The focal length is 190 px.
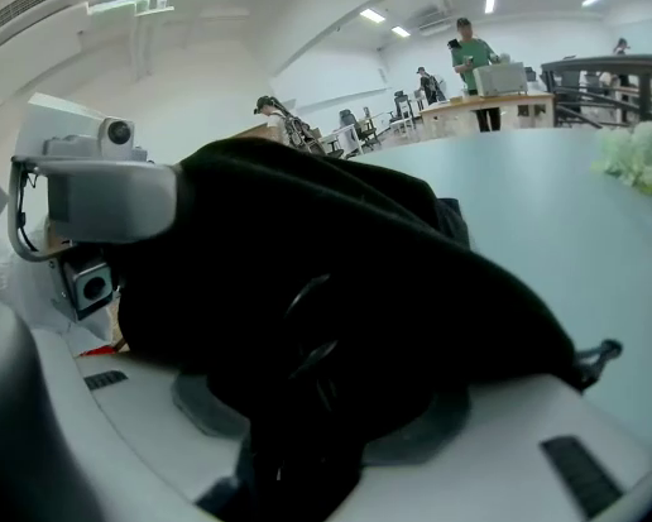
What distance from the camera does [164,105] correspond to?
151.6 cm

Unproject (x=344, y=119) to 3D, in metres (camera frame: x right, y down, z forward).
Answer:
(0.459, -3.314, 3.758)

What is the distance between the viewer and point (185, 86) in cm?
156.8

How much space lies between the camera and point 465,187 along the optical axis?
258mm

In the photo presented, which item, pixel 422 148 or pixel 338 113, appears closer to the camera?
pixel 422 148

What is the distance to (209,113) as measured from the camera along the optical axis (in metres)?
1.93

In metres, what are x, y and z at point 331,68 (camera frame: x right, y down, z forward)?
(0.163, -4.241, 3.000)

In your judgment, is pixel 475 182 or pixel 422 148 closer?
pixel 475 182

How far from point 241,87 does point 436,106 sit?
275.8 cm

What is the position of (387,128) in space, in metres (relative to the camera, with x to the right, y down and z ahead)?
(1.824, -3.787, 4.596)

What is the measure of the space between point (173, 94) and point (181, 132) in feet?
1.89

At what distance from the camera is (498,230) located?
17.5 cm

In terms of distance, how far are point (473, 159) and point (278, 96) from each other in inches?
140.05

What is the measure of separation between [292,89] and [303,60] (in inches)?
34.73

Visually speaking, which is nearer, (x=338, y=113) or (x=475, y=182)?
(x=475, y=182)

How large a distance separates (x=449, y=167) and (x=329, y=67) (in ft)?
15.80

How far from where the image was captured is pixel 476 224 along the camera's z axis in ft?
0.65

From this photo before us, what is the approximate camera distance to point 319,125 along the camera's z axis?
10.955ft

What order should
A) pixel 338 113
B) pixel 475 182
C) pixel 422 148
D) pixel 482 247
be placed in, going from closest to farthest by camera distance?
pixel 482 247 < pixel 475 182 < pixel 422 148 < pixel 338 113

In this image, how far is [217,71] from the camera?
5.710 feet

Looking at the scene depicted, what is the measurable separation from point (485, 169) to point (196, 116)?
3.16 meters

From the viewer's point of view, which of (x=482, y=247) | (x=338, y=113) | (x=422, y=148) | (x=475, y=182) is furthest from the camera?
(x=338, y=113)

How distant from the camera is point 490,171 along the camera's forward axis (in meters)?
0.26
